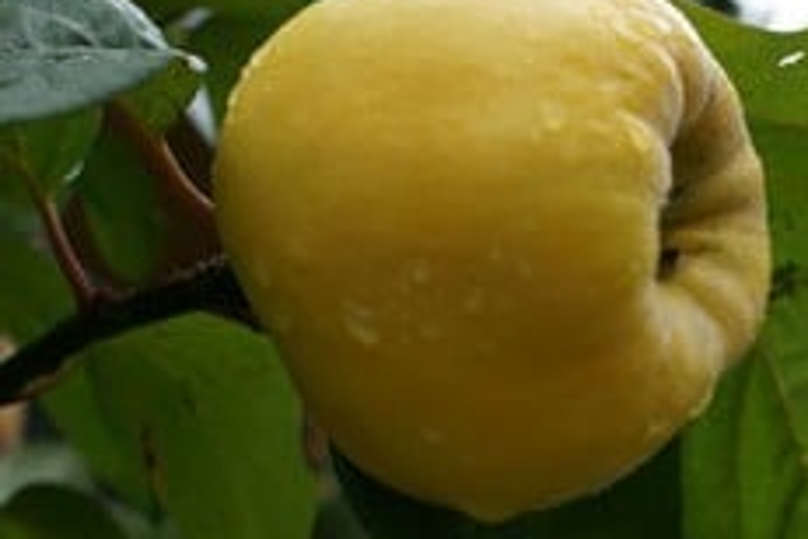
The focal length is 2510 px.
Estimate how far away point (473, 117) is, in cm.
32.1
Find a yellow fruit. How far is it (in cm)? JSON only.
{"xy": [498, 222], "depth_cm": 32.0}
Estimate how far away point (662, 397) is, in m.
0.343
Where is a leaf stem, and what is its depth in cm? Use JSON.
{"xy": [61, 246], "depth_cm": 38.6}
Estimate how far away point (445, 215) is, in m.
0.320
